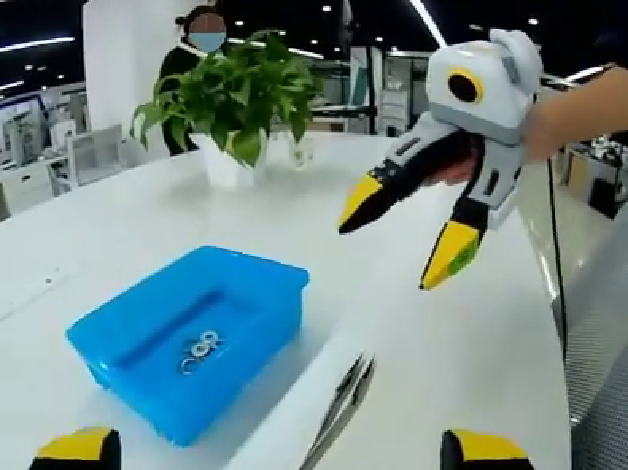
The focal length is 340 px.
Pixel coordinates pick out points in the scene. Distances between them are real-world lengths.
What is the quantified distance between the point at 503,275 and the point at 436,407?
0.246 meters

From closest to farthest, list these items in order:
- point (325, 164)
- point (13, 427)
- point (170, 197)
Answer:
1. point (13, 427)
2. point (170, 197)
3. point (325, 164)

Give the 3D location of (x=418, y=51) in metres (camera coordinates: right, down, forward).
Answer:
(1.754, -3.036, 4.728)

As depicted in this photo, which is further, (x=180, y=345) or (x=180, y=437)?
(x=180, y=345)

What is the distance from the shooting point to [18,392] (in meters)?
0.176

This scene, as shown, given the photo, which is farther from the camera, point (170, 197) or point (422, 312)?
point (170, 197)

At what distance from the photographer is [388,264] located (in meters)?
0.398

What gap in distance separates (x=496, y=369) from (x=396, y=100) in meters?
5.791

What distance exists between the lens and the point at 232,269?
0.309 m

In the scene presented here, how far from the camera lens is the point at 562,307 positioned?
310 mm

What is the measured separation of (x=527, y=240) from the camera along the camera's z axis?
0.489 metres

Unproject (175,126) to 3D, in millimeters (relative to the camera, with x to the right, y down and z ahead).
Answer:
(-281, -237, 639)

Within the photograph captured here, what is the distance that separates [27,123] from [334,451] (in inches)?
140.67

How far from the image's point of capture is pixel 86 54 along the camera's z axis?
2.754m

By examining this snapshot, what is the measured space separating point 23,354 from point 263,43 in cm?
68.7

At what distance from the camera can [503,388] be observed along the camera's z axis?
21.4 cm

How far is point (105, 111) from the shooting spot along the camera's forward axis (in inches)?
115.26

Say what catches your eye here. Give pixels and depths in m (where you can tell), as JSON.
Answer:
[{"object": "container", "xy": [258, 300]}, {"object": "tweezers", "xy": [336, 416], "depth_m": 0.197}, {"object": "washers", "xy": [201, 354]}]
